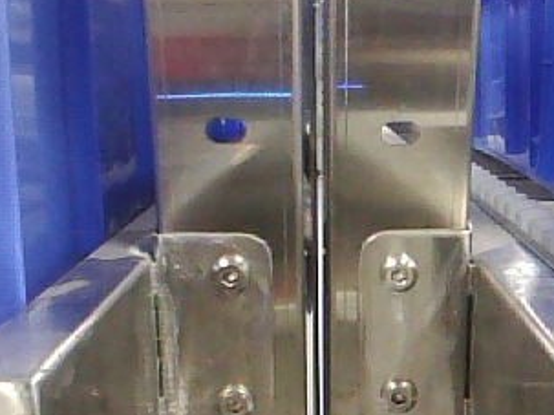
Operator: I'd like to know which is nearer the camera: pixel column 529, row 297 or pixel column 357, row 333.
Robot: pixel column 529, row 297
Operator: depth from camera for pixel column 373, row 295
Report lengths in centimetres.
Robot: 30.8 cm
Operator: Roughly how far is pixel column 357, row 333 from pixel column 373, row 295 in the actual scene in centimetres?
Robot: 1.5 cm
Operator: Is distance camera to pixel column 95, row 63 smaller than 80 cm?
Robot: yes
